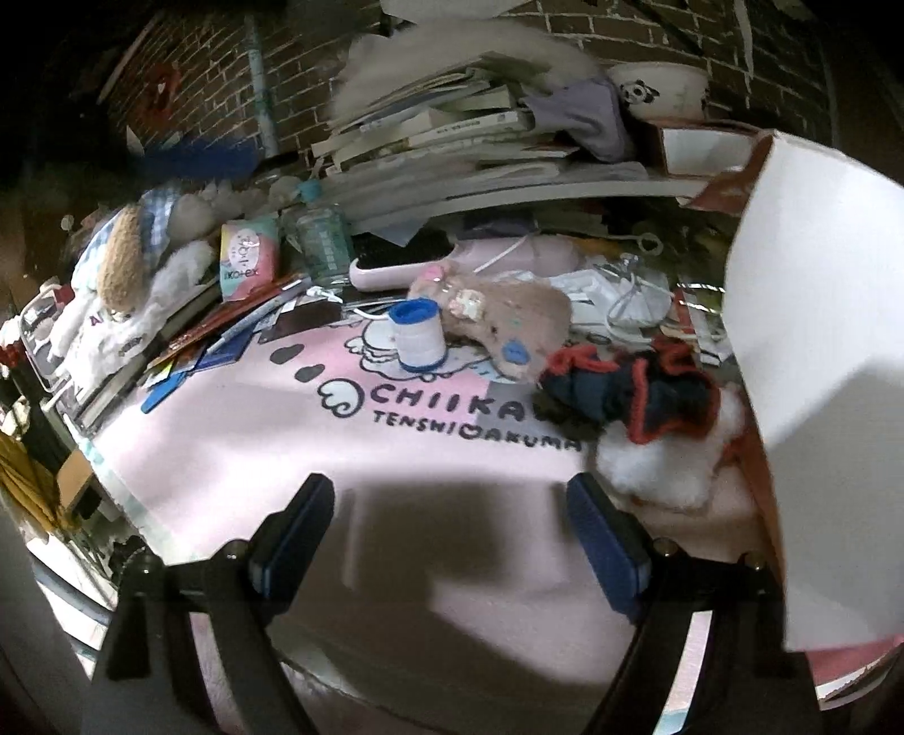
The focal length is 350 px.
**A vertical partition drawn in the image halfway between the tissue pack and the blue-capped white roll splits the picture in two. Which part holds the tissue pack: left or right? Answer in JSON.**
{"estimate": "left"}

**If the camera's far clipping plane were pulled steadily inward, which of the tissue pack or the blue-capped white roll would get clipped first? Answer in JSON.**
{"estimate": "the tissue pack"}

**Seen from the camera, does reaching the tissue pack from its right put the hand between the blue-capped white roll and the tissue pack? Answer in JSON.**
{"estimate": "yes"}

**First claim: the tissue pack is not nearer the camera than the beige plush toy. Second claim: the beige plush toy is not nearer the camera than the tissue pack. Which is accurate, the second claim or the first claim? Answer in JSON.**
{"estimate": "the first claim"}

